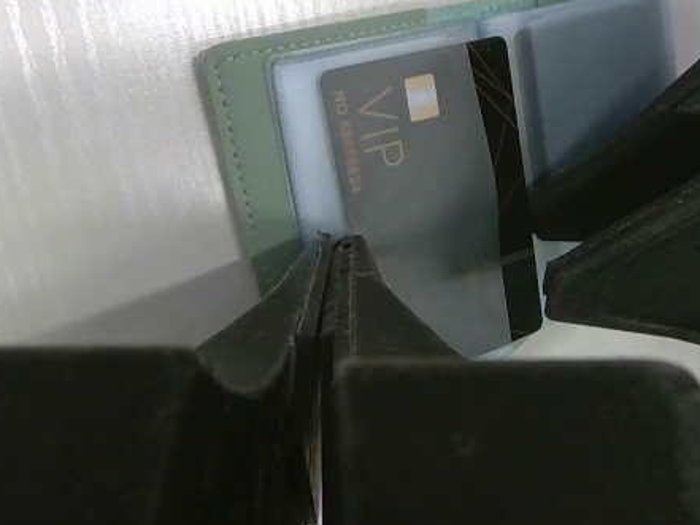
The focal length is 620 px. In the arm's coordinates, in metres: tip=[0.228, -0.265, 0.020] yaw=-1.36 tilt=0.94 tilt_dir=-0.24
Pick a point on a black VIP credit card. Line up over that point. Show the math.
Black VIP credit card: at (421, 124)
Spot straight below the gripper: (320, 245)
Offset right in the image ≈ 0.024 m
Offset up in the image ≈ 0.030 m
Image right, in the arm's axes = (cos(yaw), sin(yaw)) = (cos(-1.36), sin(-1.36)) = (0.209, -0.978)
Image up, in the arm's axes = (-sin(yaw), cos(yaw)) = (0.978, 0.209)
Move = offset right · image right + offset up · image up = 0.024 · (0.209, -0.978) + 0.030 · (0.978, 0.209) = (0.034, -0.017) m
Goal = tip + move = (0.228, -0.265) + (0.034, -0.017) = (0.262, -0.282) m
Length of the move = √(0.034² + (-0.017)²) = 0.038 m
Lined up before the move (within 0.02 m)? 0.038 ≥ 0.02, so no
